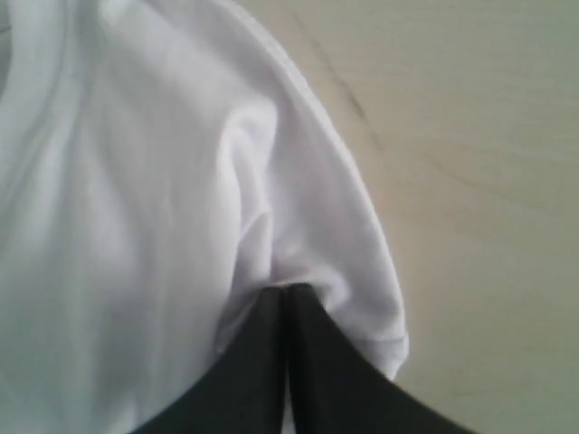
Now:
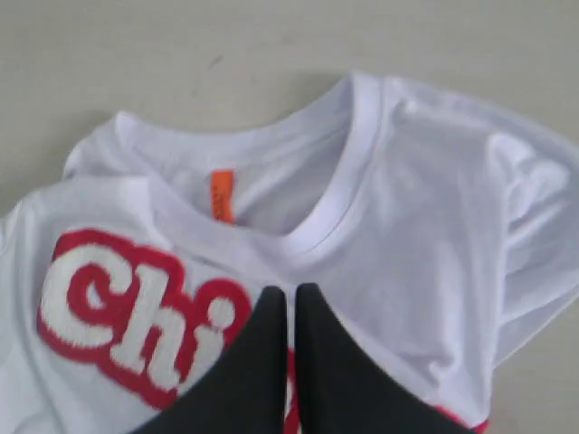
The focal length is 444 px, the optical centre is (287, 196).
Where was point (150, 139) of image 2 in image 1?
out of view
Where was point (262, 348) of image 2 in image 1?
on the gripper
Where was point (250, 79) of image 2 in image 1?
out of view
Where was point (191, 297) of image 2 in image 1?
out of view
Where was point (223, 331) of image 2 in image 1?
out of view
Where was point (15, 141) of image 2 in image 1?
out of view
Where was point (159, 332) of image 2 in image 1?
out of view
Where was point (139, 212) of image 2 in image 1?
out of view
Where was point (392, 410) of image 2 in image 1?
on the gripper
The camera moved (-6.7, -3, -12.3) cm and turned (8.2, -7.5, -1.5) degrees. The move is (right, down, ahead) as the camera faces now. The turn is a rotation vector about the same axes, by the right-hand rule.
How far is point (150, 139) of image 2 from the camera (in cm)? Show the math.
Same point in image 1: out of view, so can't triangulate
Depth ≈ 30.8 cm
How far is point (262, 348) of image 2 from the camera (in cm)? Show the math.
Same point in image 1: it moves with the camera, so can't triangulate
Depth ≈ 8.4 cm
